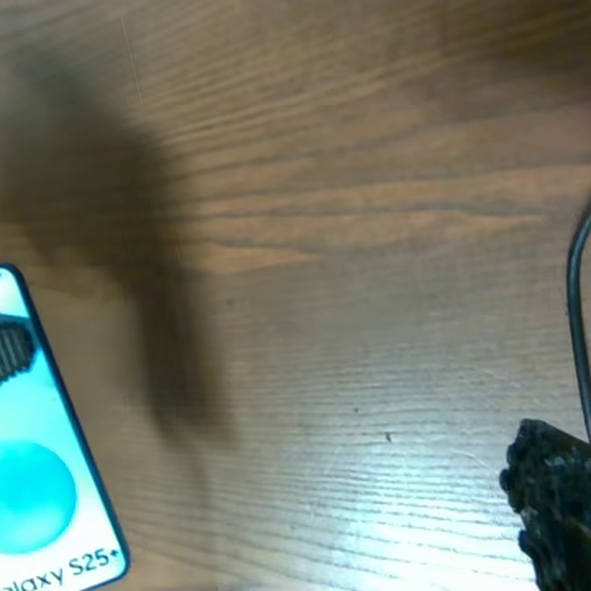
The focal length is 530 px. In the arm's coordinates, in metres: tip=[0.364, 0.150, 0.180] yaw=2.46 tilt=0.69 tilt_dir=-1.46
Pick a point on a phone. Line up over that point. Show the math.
Phone: at (53, 547)
Spot straight below the gripper: (420, 380)
Gap right in the picture ≈ -0.142 m
Gap up in the picture ≈ -0.076 m
Picture right, in the arm's axes = (cos(yaw), sin(yaw)) = (cos(2.46), sin(2.46)) = (-0.777, 0.630)
Picture up, in the arm's axes = (-sin(yaw), cos(yaw)) = (-0.630, -0.777)
Move = gap right × picture right + gap up × picture up = -0.142 × (-0.777, 0.630) + (-0.076) × (-0.630, -0.777) = (0.158, -0.030) m
Goal = tip + move = (0.364, 0.150) + (0.158, -0.030) = (0.522, 0.120) m
Distance to move = √(0.158² + (-0.030)²) = 0.161 m
Lined up already (within 0.02 m)? 0.161 ≥ 0.02, so no
